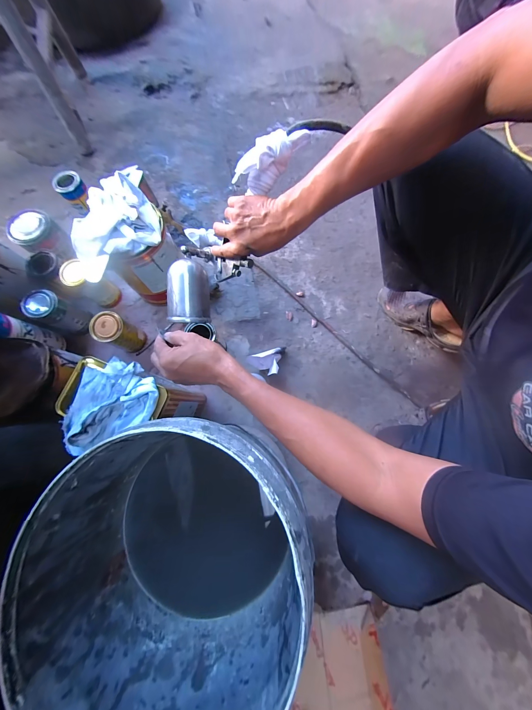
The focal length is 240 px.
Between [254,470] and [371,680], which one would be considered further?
[371,680]

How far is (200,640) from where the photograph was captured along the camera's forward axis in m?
0.330

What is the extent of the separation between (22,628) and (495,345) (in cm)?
59.1

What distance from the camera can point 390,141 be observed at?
0.912 feet

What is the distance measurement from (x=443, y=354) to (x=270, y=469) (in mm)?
671

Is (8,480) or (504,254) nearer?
(504,254)

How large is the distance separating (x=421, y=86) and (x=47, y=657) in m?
0.711

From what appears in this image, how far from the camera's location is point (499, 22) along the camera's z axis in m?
0.213

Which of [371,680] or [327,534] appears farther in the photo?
[327,534]

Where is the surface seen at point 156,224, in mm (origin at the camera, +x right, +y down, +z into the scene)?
(-229, -272, 499)

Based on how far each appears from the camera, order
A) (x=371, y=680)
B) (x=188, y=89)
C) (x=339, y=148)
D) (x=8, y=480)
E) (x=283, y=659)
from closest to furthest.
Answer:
1. (x=283, y=659)
2. (x=339, y=148)
3. (x=371, y=680)
4. (x=8, y=480)
5. (x=188, y=89)

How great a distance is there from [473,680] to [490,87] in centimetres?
101.0

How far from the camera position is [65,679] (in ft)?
0.821

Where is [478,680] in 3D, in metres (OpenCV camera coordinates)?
(0.450, 0.690, 0.506)

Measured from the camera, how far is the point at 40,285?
0.573 meters

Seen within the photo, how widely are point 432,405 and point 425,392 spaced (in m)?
0.060

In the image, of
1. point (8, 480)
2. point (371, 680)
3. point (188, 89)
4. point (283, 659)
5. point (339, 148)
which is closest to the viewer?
point (283, 659)

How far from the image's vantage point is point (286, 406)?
1.052 ft

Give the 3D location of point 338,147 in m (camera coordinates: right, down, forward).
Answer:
(0.094, -0.267, 0.308)

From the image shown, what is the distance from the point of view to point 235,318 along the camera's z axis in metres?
0.680

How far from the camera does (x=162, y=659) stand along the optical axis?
0.303 metres

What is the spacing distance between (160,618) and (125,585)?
0.072 meters

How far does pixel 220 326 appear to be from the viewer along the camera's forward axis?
0.674 metres
